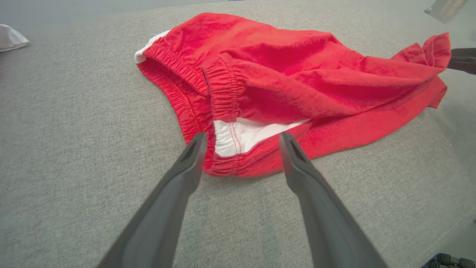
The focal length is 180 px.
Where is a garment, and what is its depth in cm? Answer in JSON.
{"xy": [257, 80], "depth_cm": 11.5}
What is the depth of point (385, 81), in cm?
17.4
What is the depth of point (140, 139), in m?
0.166
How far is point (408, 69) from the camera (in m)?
0.184
